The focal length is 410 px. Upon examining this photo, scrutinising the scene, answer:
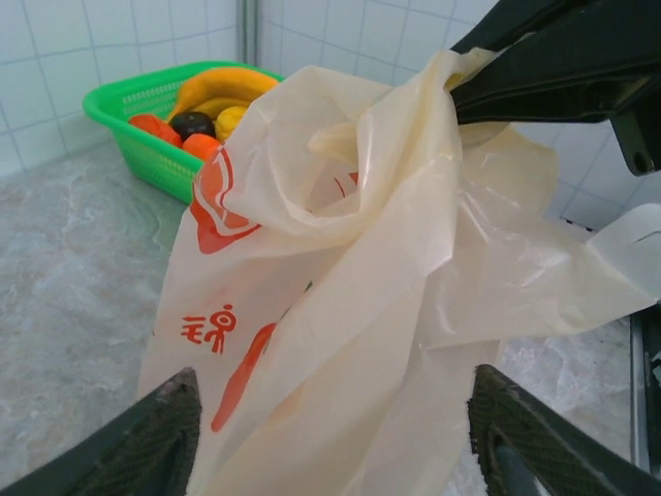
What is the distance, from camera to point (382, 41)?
674 millimetres

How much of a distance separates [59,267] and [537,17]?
1.464 feet

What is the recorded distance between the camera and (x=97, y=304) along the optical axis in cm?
37.4

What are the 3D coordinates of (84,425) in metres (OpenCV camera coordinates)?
(-0.180, 0.128, 0.293)

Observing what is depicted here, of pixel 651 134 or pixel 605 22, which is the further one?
pixel 651 134

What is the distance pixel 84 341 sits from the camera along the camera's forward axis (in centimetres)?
34.3

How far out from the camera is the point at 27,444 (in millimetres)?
279

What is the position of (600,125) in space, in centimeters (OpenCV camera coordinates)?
(39.1, -17.9, 57.6)

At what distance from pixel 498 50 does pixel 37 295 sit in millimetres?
423

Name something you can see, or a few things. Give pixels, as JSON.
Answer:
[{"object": "green basket", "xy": [124, 119]}, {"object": "cream plastic bag", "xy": [341, 259]}]

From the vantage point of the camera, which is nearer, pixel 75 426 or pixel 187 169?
pixel 75 426

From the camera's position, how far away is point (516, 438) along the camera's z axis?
0.07 meters

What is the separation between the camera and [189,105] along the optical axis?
57.2cm

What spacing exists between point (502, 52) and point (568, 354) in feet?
1.25

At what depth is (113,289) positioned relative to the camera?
0.39 m

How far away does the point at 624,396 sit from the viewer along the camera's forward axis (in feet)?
1.23

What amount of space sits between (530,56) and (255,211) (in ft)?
0.30

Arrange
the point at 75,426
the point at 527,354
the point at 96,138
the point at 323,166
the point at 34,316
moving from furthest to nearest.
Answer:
the point at 96,138
the point at 527,354
the point at 34,316
the point at 75,426
the point at 323,166
